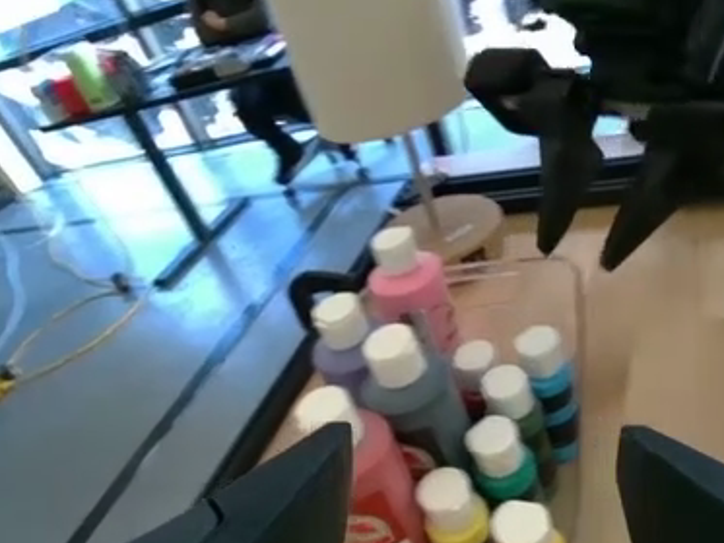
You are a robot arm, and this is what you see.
The lateral correction needed for the white cap @ [391, 346] is to the left.
To aim the arm at the pink bottle @ [387, 540], jog it 3 centimetres left and 15 centimetres down.
Moving straight along its axis, the tool tip reaches the level of the small blue bottle @ [538, 344] after 27 centimetres.
The TCP must translate sideways to align with the small blue bottle @ [538, 344], by 6 centimetres right.
The white cap @ [391, 346] lies ahead of the gripper tips, along the gripper axis, by 21 centimetres.
Along the tool axis, the pink bottle @ [387, 540] sits beyond the tool tip by 18 centimetres.
